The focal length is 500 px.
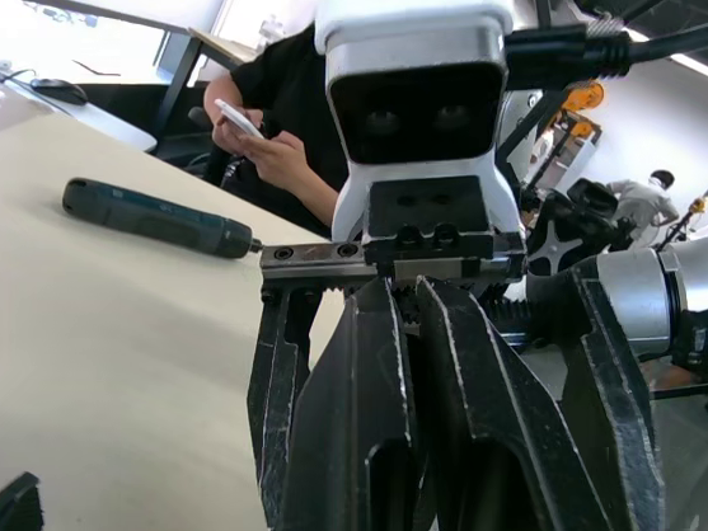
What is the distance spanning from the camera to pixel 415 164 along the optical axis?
139mm

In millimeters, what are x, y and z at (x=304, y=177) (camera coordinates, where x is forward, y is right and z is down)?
(885, -87, -156)

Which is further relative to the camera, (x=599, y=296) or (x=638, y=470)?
(x=599, y=296)

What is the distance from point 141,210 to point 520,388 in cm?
43.9

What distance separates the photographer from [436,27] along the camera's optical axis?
0.104 metres

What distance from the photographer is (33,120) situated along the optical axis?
540 mm

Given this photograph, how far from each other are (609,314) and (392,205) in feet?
0.197

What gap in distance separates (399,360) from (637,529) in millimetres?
42

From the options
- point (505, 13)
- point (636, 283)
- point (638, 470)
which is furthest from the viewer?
point (636, 283)

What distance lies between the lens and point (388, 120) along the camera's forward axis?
0.123m

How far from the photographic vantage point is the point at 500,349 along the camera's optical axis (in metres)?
0.068

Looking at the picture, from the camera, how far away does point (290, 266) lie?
13.8 cm

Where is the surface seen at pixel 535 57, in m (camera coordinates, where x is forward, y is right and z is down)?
(0.115, 0.042, -0.048)

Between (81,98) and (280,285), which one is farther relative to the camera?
(81,98)

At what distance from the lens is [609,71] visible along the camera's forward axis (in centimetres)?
10.7

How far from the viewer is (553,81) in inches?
4.68

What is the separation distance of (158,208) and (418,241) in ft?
1.258

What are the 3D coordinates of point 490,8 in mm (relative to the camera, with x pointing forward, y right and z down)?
(102, 28, -53)

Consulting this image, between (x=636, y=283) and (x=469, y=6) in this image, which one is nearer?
(x=469, y=6)

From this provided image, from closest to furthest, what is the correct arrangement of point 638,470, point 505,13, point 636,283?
point 638,470 < point 505,13 < point 636,283

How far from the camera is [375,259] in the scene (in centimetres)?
12.7

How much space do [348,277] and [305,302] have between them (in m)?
0.016

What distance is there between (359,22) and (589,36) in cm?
5.1
